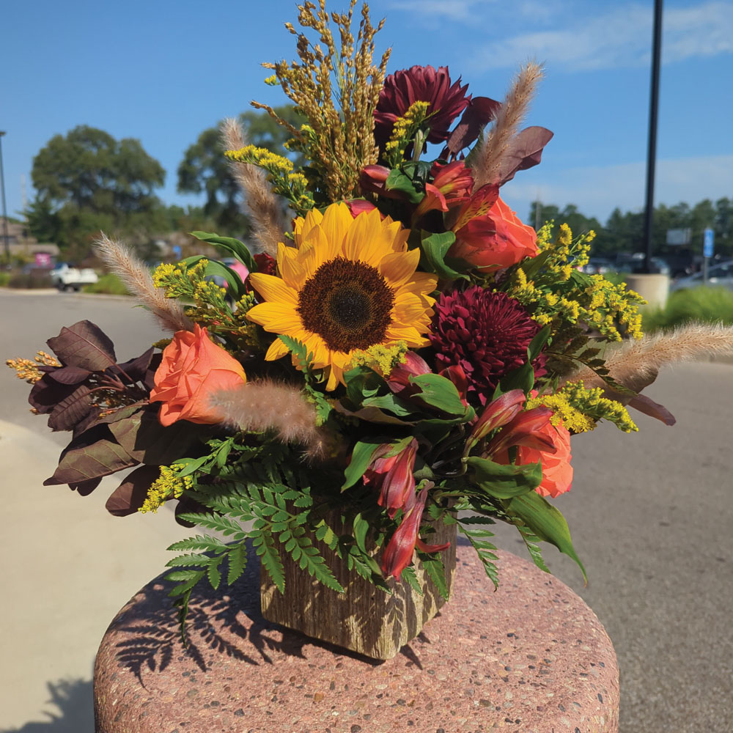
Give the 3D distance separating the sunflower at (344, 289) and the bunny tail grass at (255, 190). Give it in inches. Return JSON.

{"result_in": 4.9}

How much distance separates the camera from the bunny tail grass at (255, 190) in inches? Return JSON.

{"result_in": 30.4}

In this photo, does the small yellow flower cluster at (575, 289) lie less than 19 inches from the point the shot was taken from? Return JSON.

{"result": false}

